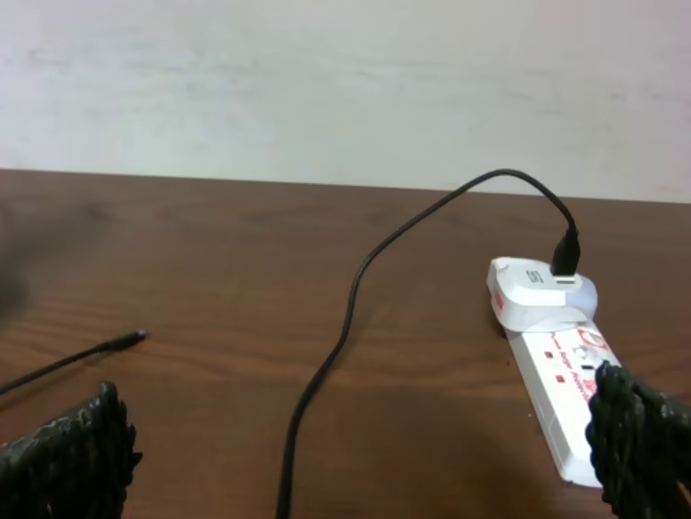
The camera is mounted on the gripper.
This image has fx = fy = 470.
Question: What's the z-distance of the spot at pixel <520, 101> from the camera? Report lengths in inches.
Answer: Somewhere near 21.8 in.

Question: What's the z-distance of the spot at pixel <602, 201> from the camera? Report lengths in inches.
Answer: Somewhere near 23.7 in.

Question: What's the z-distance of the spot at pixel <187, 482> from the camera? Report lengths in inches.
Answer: Somewhere near 10.2 in.

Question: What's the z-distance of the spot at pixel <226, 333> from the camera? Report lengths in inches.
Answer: Somewhere near 14.4 in.

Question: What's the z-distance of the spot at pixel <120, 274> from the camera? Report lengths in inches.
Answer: Somewhere near 17.0 in.

